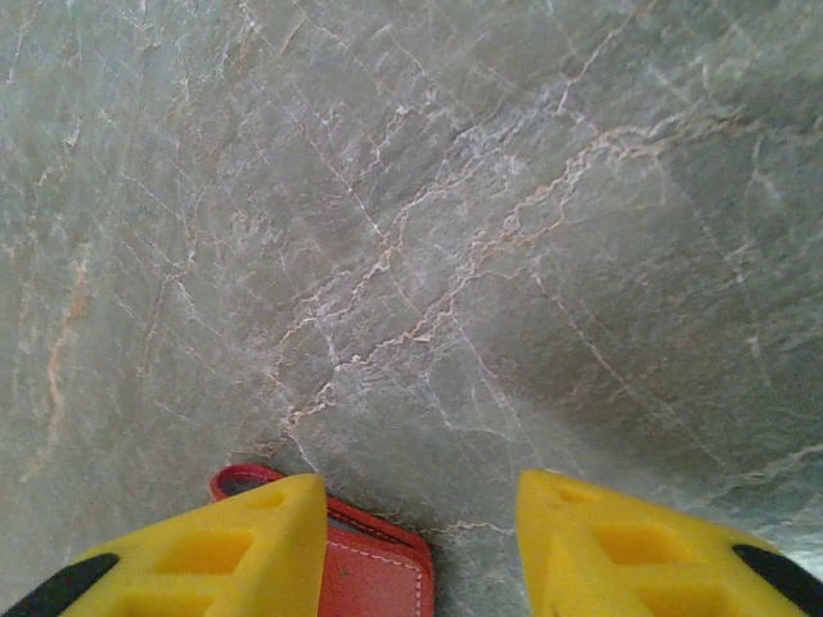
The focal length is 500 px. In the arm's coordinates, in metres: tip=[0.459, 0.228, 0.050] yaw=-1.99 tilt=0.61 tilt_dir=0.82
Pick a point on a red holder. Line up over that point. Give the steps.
Red holder: at (378, 571)
Going straight down, the gripper lands at: (485, 431)
Gap right in the image: about -0.023 m
Gap up in the image: about -0.042 m
Image right, in the arm's axes = (cos(yaw), sin(yaw)) = (cos(-1.99), sin(-1.99)) = (-0.407, -0.913)
Image up, in the arm's axes = (-sin(yaw), cos(yaw)) = (0.913, -0.407)
Move = gap right * image right + gap up * image up = -0.023 * (-0.407, -0.913) + (-0.042) * (0.913, -0.407) = (-0.029, 0.038) m
Target = tip + move = (0.459, 0.228) + (-0.029, 0.038) = (0.430, 0.266) m
Distance to move = sqrt((-0.029)^2 + 0.038^2) = 0.048 m
Lined up already (within 0.02 m)? 0.048 >= 0.02, so no
